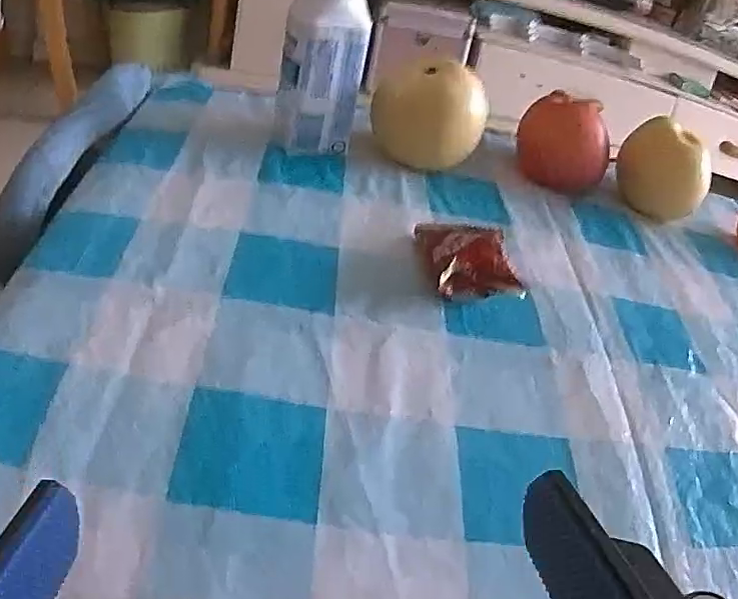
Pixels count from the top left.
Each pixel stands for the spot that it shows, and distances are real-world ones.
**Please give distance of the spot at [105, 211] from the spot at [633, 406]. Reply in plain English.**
Around 30.6 centimeters, point to point.

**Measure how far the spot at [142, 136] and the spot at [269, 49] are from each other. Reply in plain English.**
About 103.7 centimeters, straight-line.

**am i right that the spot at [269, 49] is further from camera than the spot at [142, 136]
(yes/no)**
Yes.

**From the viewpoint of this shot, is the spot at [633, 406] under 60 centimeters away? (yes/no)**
Yes.

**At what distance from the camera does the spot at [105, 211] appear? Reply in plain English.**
Estimated at 32.6 centimeters.

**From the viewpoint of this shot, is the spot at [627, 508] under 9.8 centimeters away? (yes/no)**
No.

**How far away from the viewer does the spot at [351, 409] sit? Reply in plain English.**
Estimated at 25.5 centimeters.

